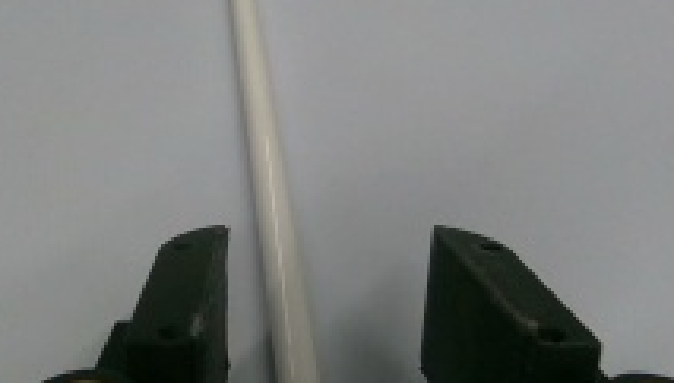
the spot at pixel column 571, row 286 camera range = 0.129 metres
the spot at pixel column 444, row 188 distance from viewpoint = 0.139 metres
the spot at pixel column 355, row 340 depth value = 0.120 metres
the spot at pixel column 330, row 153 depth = 0.142 metres
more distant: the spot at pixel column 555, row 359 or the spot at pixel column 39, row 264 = the spot at pixel column 39, row 264
